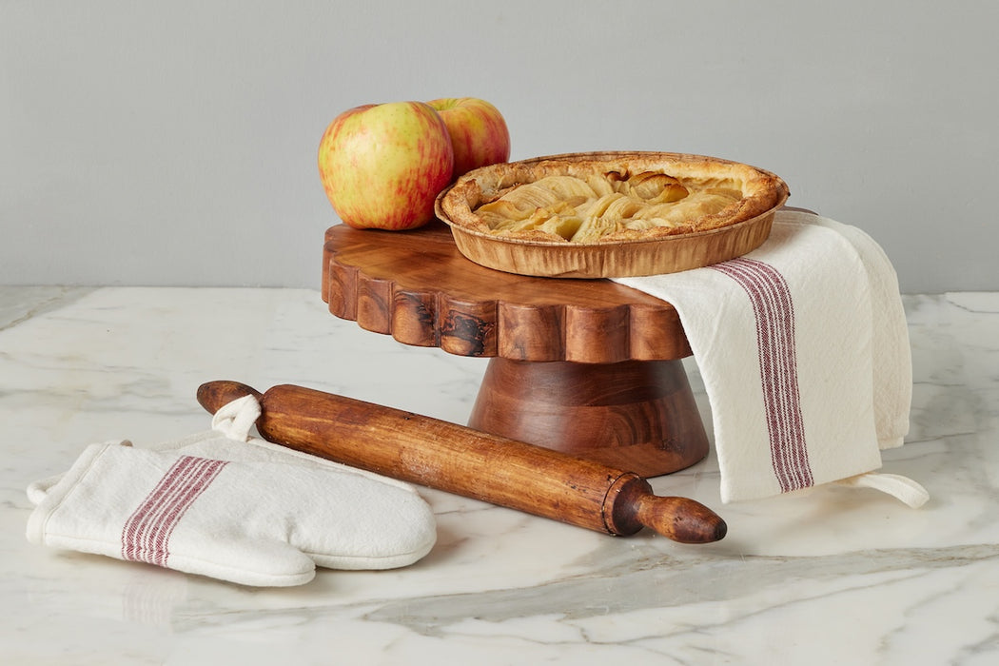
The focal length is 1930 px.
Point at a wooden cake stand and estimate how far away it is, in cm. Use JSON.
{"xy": [530, 344], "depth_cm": 115.3}
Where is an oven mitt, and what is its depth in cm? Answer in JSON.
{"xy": [231, 506], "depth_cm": 116.1}
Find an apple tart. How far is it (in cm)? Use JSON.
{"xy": [611, 212], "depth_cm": 121.9}
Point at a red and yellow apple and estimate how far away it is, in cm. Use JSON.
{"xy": [385, 164], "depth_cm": 126.3}
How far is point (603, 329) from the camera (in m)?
1.143
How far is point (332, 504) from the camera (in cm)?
117.0
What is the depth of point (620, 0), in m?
1.671
